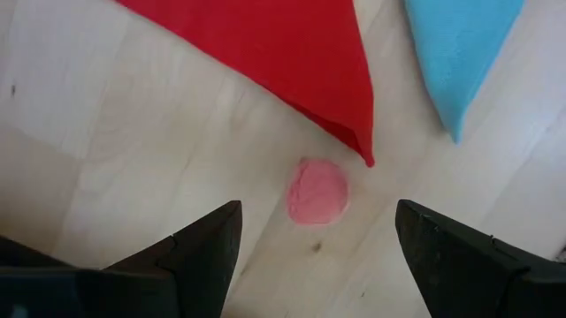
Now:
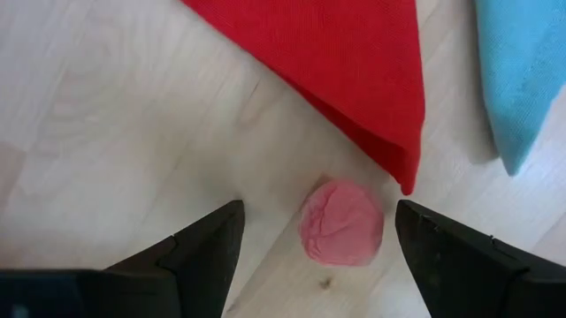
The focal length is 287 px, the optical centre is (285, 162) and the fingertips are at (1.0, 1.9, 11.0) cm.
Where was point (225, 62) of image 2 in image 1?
[218, 79]
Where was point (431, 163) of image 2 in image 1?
[388, 141]
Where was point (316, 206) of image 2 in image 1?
[294, 180]
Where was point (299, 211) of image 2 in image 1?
[286, 188]
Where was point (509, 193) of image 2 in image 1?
[457, 157]
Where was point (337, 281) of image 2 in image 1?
[325, 245]
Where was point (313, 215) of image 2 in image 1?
[293, 187]
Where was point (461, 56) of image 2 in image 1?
[402, 51]
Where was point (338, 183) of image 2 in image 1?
[309, 161]
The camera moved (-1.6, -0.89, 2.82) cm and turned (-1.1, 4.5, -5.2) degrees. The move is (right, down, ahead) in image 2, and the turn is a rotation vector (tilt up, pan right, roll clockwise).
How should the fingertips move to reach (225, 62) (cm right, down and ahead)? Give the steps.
In image 1: (218, 79)
Lens distortion: small
With the camera's turn undone = (218, 79) rotated by (1.1, -4.5, 5.2) degrees = (202, 64)
Parallax in x = 202 − 225 = -23 px
Pixels from centre = 202 − 285 = -83 px
Depth = (focal length × move right − pixels from centre × move ahead) ÷ parallax = (287 × (-1.6) − (-83) × 2.82) ÷ (-23) = (-459.2 − (-234.06)) ÷ (-23) = -225.14 ÷ (-23) = 9.8 cm
Right of the camera = (x − centre x) × depth ÷ focal length = (225 − 285) × 9.8 ÷ 287 = -2.0 cm
Down from the camera = (y − centre y) × depth ÷ focal length = (62 − 162) × 9.8 ÷ 287 = -3.4 cm
Offset = (right, down, depth) − fingertips = (-2.0, -3.4, 9.8) − (1.0, 1.9, 11.0) = (-3.0, -5.3, -1.2) cm
Between the fingers? no
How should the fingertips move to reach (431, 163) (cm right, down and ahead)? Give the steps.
In image 1: (388, 141)
Lens distortion: small
With the camera's turn undone = (388, 141) rotated by (1.1, -4.5, 5.2) degrees = (365, 144)
Parallax in x = 365 − 431 = -66 px
Pixels from centre = 365 − 285 = 80 px
Depth = (focal length × move right − pixels from centre × move ahead) ÷ parallax = (287 × (-1.6) − 80 × 2.82) ÷ (-66) = (-459.2 − 225.6) ÷ (-66) = -684.8 ÷ (-66) = 10.4 cm
Right of the camera = (x − centre x) × depth ÷ focal length = (431 − 285) × 10.4 ÷ 287 = 5.3 cm
Down from the camera = (y − centre y) × depth ÷ focal length = (163 − 162) × 10.4 ÷ 287 = 0.0 cm
Offset = (right, down, depth) − fingertips = (5.3, 0.0, 10.4) − (1.0, 1.9, 11.0) = (4.3, -1.9, -0.6) cm
Between the fingers? no
